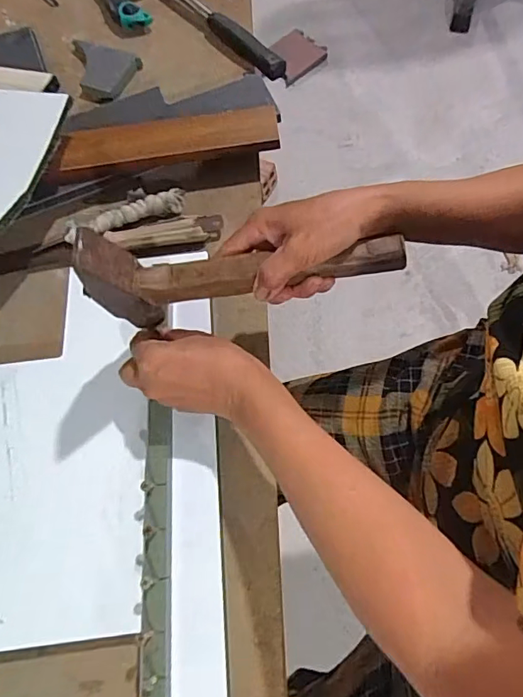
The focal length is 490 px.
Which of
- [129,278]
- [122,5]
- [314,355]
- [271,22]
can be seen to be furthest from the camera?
[271,22]

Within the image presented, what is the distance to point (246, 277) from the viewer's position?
15.04 inches

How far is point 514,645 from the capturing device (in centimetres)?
22.5

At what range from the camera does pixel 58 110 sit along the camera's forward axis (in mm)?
498

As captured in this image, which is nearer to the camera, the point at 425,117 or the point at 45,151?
the point at 45,151

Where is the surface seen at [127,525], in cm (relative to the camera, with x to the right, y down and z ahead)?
(-11.0, 14.6, 45.3)

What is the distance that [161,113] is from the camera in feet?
1.82

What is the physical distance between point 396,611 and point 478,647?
0.04 m

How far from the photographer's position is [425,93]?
3.936ft

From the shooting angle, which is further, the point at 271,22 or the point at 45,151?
the point at 271,22

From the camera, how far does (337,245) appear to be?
1.168 feet

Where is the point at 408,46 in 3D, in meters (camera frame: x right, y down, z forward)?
(0.415, -0.852, 1.254)

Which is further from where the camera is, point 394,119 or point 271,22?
point 271,22

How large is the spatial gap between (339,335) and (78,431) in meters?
0.67

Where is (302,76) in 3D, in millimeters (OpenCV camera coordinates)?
(116, -745, 1250)

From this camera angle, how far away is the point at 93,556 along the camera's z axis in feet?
1.48

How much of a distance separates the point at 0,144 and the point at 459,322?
88.4 cm

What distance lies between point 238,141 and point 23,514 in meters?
0.41

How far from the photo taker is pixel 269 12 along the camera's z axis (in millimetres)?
1324

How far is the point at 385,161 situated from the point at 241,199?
30.78 inches

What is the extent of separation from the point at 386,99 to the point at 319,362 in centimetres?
74.9

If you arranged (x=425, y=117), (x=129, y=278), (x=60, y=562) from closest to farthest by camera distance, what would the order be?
(x=129, y=278) → (x=60, y=562) → (x=425, y=117)

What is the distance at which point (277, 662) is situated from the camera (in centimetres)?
41.8
